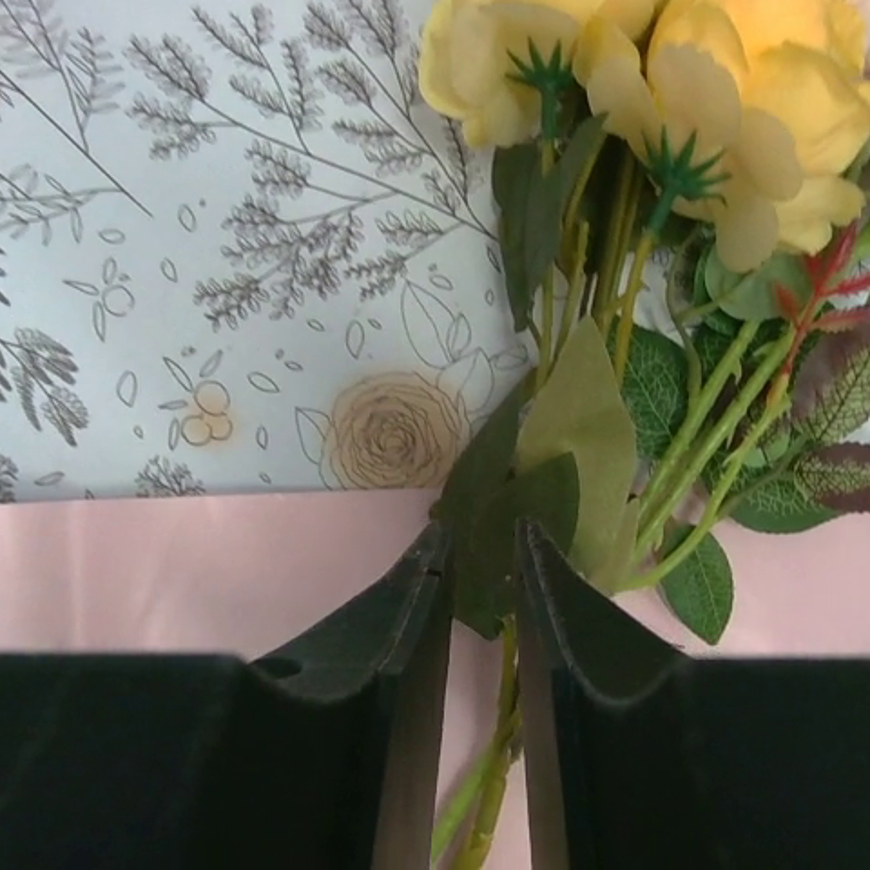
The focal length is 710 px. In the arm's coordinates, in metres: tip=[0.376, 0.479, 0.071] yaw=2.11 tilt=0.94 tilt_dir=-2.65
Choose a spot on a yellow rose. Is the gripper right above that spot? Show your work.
Yellow rose: pixel (472, 40)
Going straight down, the gripper lands at: (479, 530)
Offset right in the image ≈ -0.003 m
Offset up in the image ≈ 0.110 m
Image right, in the arm's axes = (cos(yaw), sin(yaw)) = (cos(2.11), sin(2.11)) = (-0.513, 0.858)
Image up, in the arm's axes = (-sin(yaw), cos(yaw)) = (-0.858, -0.513)
Move = offset right × image right + offset up × image up = -0.003 × (-0.513, 0.858) + 0.110 × (-0.858, -0.513) = (-0.093, -0.059) m
Target = tip + move = (0.376, 0.479) + (-0.093, -0.059) = (0.283, 0.420) m
Length of the move = √((-0.093)² + (-0.059)²) = 0.110 m
Lined up (within 0.02 m)? 0.110 ≥ 0.02, so no
